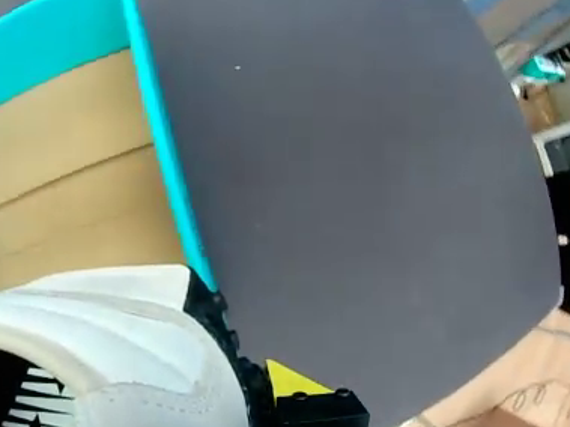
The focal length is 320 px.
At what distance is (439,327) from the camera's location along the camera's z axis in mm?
386

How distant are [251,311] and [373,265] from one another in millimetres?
155

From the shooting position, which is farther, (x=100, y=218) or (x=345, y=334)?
(x=345, y=334)

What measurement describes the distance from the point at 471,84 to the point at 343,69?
0.848 ft

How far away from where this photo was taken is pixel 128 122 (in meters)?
0.320

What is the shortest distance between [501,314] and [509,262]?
8.6 centimetres

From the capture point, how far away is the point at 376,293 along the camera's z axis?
1.208ft

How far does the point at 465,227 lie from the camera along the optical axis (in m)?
0.412

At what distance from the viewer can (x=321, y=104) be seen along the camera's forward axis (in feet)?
1.245

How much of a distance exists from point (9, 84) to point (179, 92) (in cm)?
23.0

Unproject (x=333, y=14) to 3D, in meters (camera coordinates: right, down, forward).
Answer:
(0.082, -0.298, 0.407)

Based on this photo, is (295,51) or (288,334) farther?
(295,51)

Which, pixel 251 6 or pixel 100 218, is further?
pixel 251 6

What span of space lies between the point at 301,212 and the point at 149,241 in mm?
169

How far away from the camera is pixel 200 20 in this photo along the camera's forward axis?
0.360m

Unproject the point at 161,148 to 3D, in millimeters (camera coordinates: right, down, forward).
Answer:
(-80, -44, 196)

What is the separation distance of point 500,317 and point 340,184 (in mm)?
357

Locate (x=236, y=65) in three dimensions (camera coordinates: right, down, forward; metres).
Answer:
(-0.054, -0.185, 0.362)

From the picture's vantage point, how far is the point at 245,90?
1.182ft

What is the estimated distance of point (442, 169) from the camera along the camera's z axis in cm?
41.3

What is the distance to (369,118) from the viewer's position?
1.290ft
